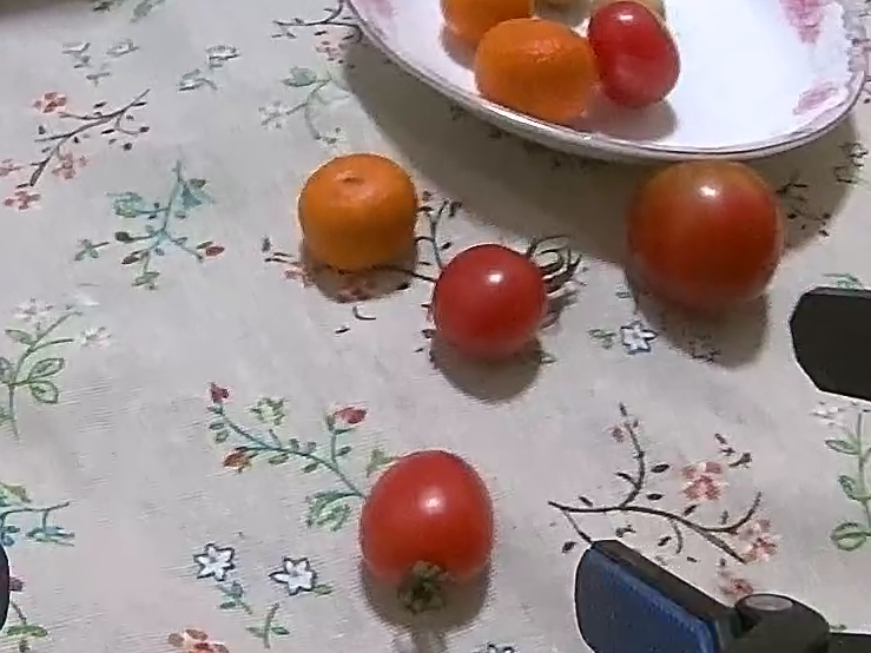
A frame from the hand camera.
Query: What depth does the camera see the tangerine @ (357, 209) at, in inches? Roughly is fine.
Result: The tangerine @ (357, 209) is at a depth of 9 in.
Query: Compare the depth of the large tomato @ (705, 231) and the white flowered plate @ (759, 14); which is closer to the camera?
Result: Comparing the large tomato @ (705, 231) with the white flowered plate @ (759, 14), the nearer to the camera is the large tomato.
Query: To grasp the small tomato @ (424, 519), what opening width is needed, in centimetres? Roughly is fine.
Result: Width-wise, the small tomato @ (424, 519) comes in at 3 cm.
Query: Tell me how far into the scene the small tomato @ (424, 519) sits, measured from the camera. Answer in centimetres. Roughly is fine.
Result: Relative to the camera, the small tomato @ (424, 519) sits at a depth of 18 cm.
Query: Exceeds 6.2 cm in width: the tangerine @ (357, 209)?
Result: No
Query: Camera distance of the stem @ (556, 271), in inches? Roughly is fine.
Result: The distance between the lens and the stem @ (556, 271) is 9 in.
